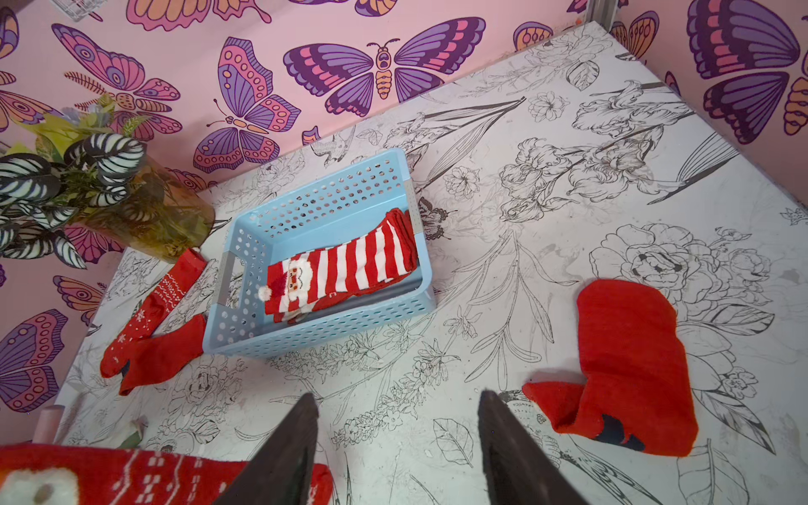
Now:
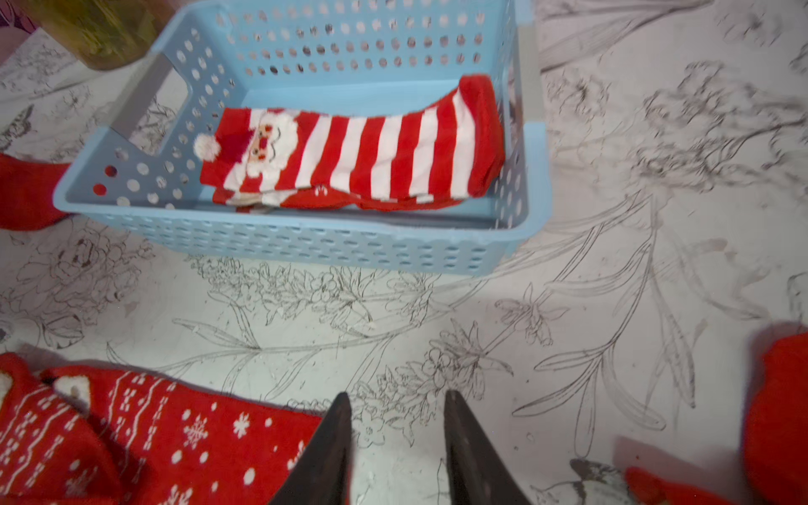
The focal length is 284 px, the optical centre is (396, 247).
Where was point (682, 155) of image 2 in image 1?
[524, 201]
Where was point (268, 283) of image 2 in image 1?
[317, 358]
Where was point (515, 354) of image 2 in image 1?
[459, 348]
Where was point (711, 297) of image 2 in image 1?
[552, 278]
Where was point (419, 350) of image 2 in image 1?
[409, 365]
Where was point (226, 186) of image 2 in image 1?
[280, 311]
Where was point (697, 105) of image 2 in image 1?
[528, 168]
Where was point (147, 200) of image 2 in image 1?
[240, 334]
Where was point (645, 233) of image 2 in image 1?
[513, 254]
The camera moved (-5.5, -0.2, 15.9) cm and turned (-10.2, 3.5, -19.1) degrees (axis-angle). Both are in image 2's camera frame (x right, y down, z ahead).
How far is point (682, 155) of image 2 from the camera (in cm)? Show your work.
Same point in image 1: (524, 201)
Lens distortion: small
Corrected for the turn = (524, 201) rotated by (10.2, -3.5, 19.1) degrees = (524, 193)
Shift in x = 524 - 682 = -158 px
Pixels from centre = 524 - 396 = 128 px
Depth = (focal length * move right - pixels from centre * move ahead) / shift = (284 * (-5.5) - 128 * 15.9) / (-158) = (-1562 - 2035.2) / (-158) = -3597.2 / (-158) = 22.8 cm
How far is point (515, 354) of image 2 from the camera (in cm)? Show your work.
Same point in image 1: (459, 348)
Lens distortion: small
Corrected for the turn = (459, 348) rotated by (10.2, -3.5, 19.1) degrees = (412, 305)
Shift in x = 412 - 515 = -103 px
Pixels from centre = 412 - 396 = 16 px
Depth = (focal length * move right - pixels from centre * move ahead) / shift = (284 * (-5.5) - 16 * 15.9) / (-103) = (-1562 - 254.4) / (-103) = -1816.4 / (-103) = 17.6 cm
